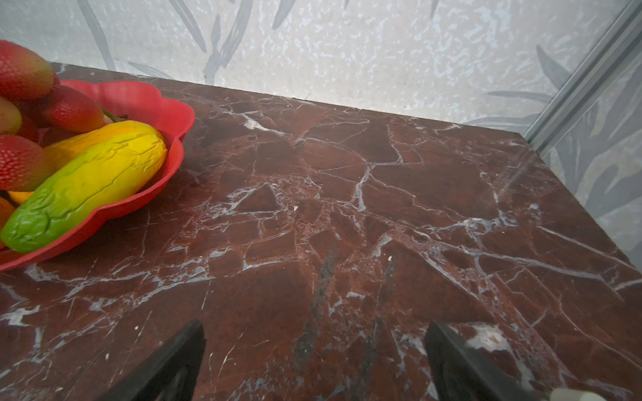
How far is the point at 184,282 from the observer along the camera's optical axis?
17.8 cm

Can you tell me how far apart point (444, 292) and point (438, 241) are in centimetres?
5.0

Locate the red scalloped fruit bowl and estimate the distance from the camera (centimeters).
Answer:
(174, 114), 25.5 centimeters

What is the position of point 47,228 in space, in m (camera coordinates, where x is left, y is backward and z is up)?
(0.191, -0.163, -0.018)

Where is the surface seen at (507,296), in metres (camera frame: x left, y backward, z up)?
(-0.166, -0.192, -0.076)

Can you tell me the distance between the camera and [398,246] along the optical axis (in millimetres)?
216

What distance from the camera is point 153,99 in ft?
0.884

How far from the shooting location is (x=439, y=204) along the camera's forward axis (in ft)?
0.845

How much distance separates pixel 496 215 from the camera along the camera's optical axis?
0.834 feet

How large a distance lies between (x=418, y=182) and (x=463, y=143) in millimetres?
137

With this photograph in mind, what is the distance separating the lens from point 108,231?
7.91 inches

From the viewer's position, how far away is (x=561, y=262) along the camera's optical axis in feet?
0.719

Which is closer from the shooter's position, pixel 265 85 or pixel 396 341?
pixel 396 341

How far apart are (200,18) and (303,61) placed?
0.588 ft

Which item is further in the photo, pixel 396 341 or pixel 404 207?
pixel 404 207

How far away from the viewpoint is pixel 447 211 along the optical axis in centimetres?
25.2

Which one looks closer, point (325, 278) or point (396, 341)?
point (396, 341)

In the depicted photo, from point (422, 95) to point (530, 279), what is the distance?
0.309 metres
